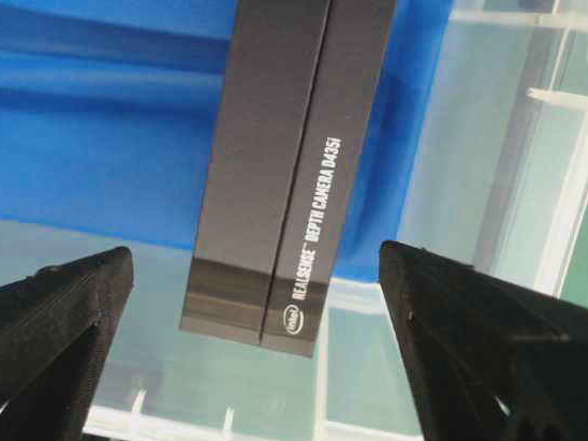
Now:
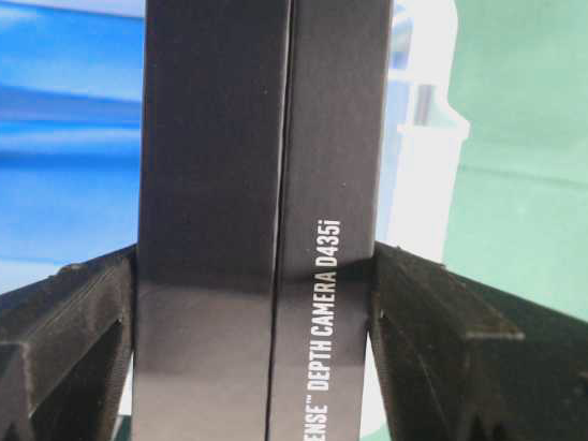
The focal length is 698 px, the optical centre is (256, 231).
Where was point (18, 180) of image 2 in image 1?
[26, 126]
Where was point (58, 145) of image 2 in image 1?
[75, 86]
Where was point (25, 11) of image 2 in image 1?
out of view
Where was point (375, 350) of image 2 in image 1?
moved
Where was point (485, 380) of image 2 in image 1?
on the gripper
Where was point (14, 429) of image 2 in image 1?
on the gripper
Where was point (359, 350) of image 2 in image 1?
moved
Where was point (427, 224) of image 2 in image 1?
[555, 225]
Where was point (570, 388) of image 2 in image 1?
on the gripper
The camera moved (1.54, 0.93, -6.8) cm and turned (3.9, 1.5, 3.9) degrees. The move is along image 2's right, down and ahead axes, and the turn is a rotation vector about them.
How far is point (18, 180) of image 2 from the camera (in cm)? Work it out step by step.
In image 1: (26, 126)
Lens distortion: small
Corrected for the turn = (26, 126) rotated by (-3.9, -1.5, -3.9) degrees = (2, 190)
Shift in x = 2 − 18 = -16 px
Pixels from centre = 2 − 256 = -254 px
Depth = (focal length × move right − pixels from centre × move ahead) / shift = (698 × 1.54 − (-254) × (-6.8)) / (-16) = (1074.92 − 1727.2) / (-16) = -652.28 / (-16) = 40.8 cm
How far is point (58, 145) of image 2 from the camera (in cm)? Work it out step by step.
In image 1: (75, 86)
Lens distortion: small
Corrected for the turn = (75, 86) rotated by (-3.9, -1.5, -3.9) degrees = (50, 147)
Shift in x = 50 − 58 = -8 px, too small to triangulate
Estimated depth ≈ 40.4 cm
